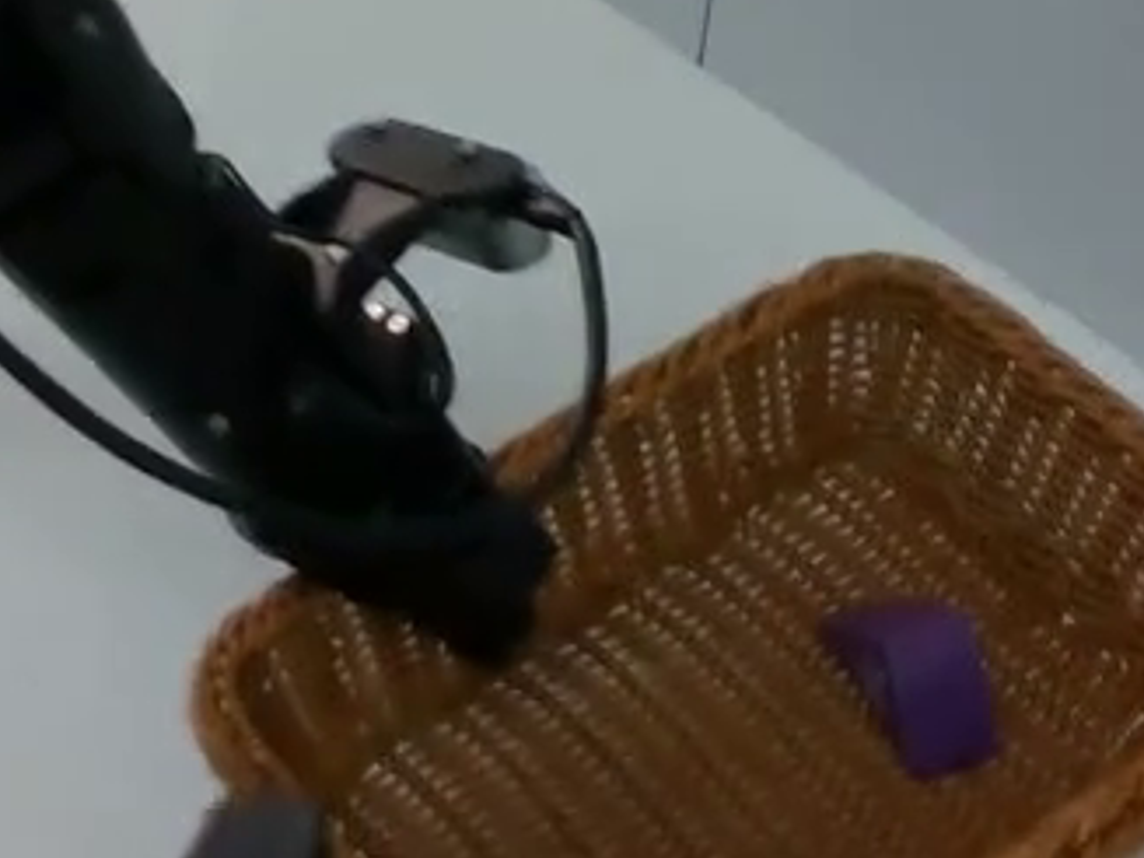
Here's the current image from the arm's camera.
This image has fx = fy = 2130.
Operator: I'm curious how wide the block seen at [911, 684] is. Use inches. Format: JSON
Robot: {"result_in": 1.5}
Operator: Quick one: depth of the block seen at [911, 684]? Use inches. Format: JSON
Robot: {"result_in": 26.1}
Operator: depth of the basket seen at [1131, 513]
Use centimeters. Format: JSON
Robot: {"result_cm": 68.4}
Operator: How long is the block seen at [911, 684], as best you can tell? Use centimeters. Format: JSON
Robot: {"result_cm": 5.9}
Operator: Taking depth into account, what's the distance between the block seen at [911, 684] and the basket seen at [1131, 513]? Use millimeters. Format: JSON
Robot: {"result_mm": 93}
